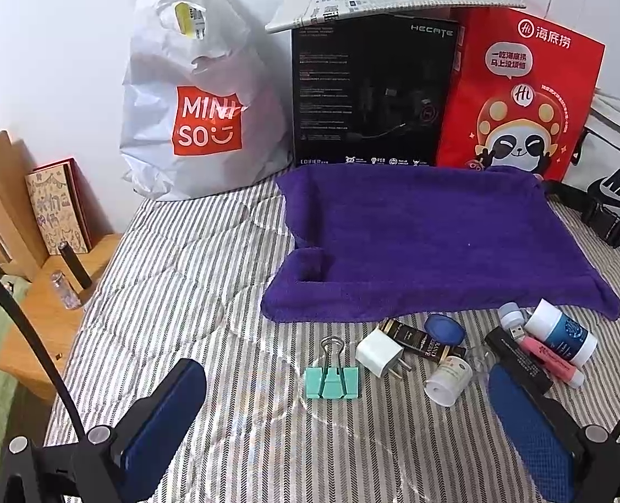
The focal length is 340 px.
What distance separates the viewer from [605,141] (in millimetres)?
353

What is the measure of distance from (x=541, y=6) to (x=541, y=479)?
591mm

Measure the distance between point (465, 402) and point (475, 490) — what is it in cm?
7.7

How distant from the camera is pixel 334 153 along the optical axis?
1.533 ft

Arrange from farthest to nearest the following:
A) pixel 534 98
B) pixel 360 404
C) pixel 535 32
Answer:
pixel 534 98, pixel 535 32, pixel 360 404

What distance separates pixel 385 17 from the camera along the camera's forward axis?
0.330 m

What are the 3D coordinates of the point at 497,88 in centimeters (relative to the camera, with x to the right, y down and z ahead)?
(24.3, -22.3, 36.2)

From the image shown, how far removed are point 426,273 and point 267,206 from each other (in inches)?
8.62

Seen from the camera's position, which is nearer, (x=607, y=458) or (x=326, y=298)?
(x=607, y=458)

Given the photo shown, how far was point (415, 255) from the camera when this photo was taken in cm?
35.2

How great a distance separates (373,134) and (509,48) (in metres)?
0.228

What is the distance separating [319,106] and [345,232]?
178mm

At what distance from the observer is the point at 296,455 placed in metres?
0.216

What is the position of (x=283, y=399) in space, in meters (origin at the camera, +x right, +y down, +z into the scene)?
(-0.024, 0.117, 0.251)

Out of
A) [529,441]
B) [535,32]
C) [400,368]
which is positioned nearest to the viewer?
[529,441]

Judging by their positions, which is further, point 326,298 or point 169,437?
point 326,298

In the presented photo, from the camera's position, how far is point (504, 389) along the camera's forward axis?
8.9 cm

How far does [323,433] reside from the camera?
0.750ft

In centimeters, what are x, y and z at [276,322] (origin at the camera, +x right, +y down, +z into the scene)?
(-3.1, 6.5, 30.5)

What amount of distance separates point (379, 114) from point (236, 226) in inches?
9.40

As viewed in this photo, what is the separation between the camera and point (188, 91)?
346 millimetres

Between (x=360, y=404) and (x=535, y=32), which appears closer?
(x=360, y=404)

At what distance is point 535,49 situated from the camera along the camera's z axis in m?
0.313
